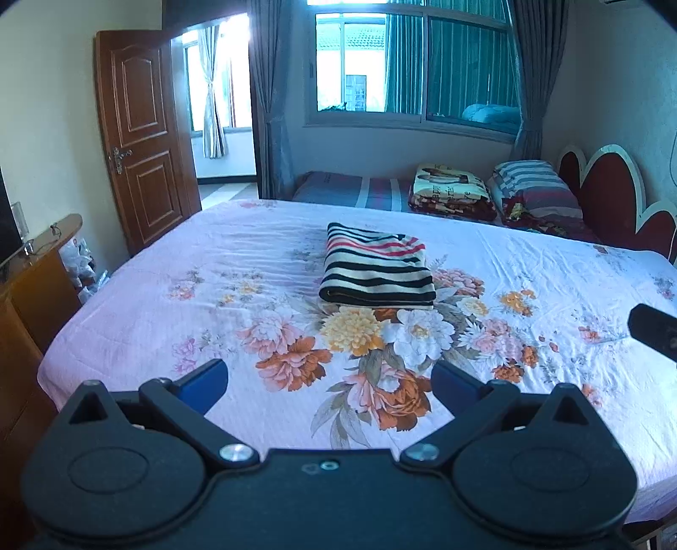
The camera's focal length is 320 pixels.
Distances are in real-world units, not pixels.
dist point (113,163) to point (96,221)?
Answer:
About 0.41 m.
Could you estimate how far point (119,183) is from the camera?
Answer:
About 1.77 m.
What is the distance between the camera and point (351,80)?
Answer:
About 2.64 m.
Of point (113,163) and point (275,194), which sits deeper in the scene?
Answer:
Point (275,194).
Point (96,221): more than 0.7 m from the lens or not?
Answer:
Yep.
